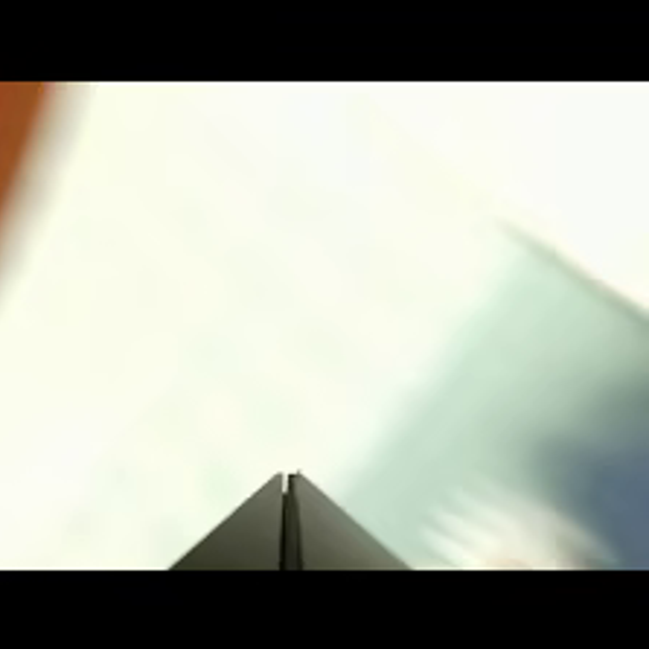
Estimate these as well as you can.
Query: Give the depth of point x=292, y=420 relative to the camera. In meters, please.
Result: ~0.539 meters
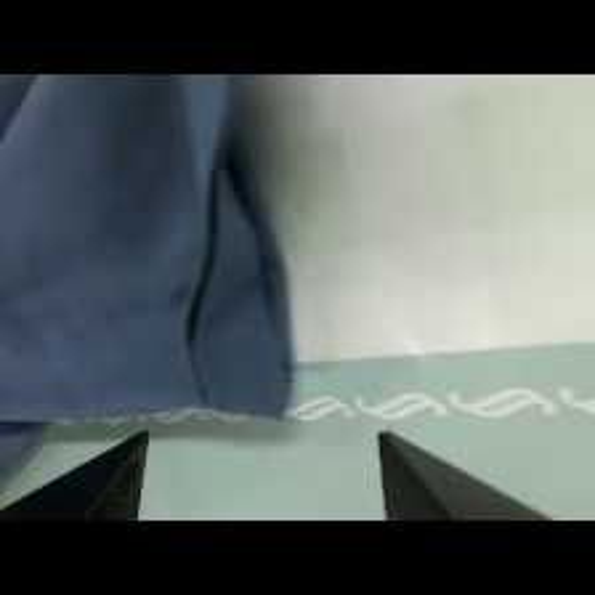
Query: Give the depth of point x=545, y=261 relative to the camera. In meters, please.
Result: ~0.191 meters
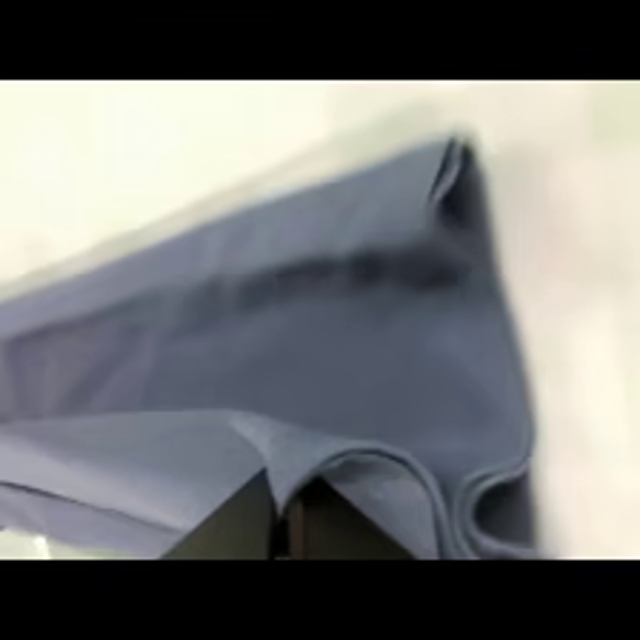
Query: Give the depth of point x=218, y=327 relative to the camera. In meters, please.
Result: ~0.281 meters
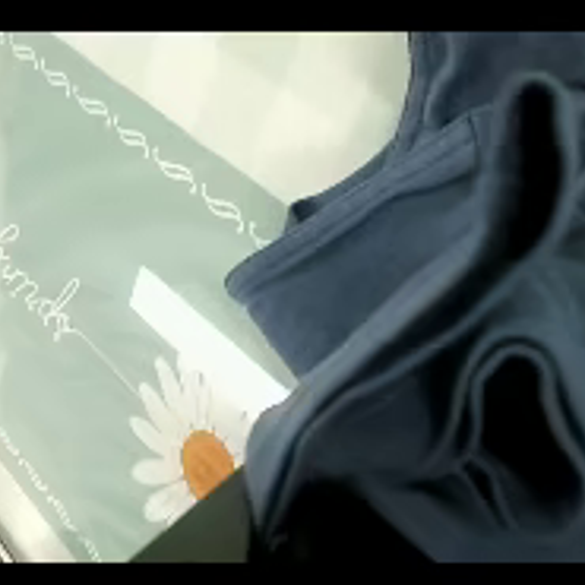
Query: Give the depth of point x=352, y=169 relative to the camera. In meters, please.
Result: ~0.273 meters
